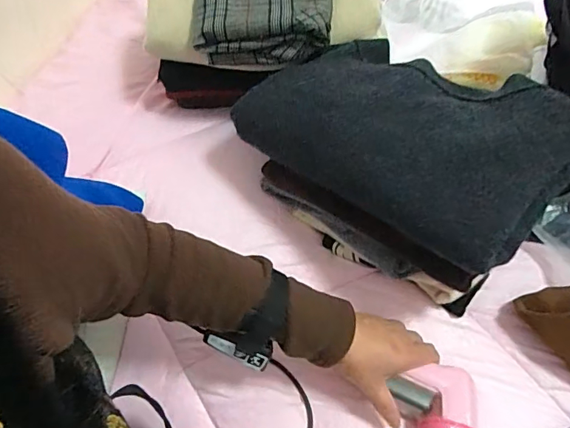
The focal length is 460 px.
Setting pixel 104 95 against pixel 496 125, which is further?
pixel 104 95

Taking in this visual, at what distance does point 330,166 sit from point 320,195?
0.146ft

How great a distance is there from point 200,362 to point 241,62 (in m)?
0.40

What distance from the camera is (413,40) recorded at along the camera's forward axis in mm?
839

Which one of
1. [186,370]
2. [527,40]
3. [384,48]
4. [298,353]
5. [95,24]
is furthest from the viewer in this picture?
[95,24]

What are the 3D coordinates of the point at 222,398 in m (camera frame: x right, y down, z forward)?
(-0.072, 0.203, 0.521)

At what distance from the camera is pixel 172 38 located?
2.003 feet

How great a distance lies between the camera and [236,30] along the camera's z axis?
1.950 feet

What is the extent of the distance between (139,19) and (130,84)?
184 millimetres

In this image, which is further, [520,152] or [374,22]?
[374,22]

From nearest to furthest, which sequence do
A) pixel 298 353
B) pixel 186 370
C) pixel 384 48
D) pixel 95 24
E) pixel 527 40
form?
pixel 298 353 → pixel 186 370 → pixel 384 48 → pixel 527 40 → pixel 95 24

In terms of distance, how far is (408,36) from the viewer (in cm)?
85.0

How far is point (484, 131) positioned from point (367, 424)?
32.6 centimetres

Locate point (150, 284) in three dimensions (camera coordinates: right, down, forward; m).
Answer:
(-0.120, 0.061, 0.403)

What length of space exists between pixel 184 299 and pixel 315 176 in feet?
0.67

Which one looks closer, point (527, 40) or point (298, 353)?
point (298, 353)

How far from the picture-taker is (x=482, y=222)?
43.7cm

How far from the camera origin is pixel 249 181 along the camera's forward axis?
66.0 cm

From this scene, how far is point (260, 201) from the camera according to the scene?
64.9cm

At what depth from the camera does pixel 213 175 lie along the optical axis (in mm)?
676

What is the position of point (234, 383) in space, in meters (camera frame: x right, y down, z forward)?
(-0.059, 0.189, 0.528)

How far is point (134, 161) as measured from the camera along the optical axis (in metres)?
0.70

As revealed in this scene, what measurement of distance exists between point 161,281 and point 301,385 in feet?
0.72
